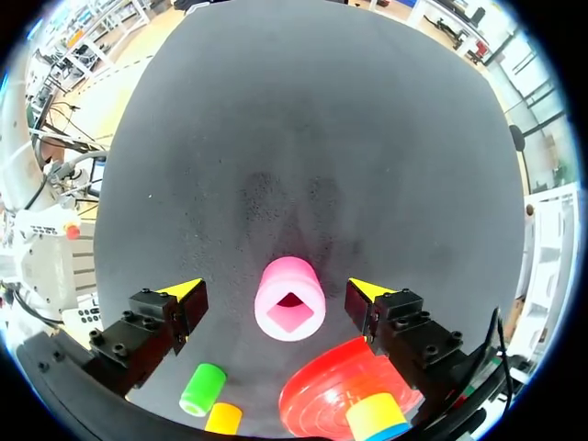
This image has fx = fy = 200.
For this image, is the pink cylinder @ (289, 299) less than 11 cm away from the camera? -> yes
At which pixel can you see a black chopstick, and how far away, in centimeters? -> no black chopstick in view
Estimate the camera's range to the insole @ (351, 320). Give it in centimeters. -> not in this picture
Next: the surface at (204, 301) or the surface at (241, 265), which is closer to the camera? -> the surface at (204, 301)
